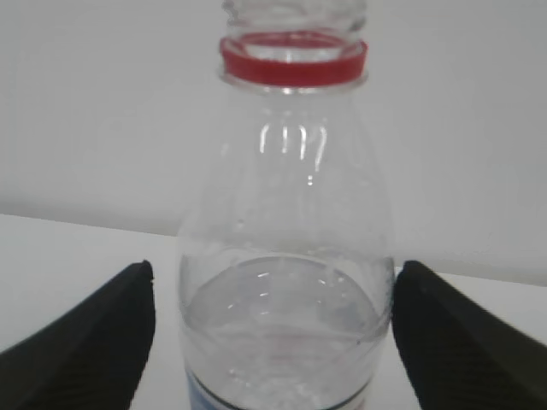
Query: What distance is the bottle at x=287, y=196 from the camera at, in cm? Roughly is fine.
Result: 37
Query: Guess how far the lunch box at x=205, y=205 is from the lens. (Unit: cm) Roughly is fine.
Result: not found
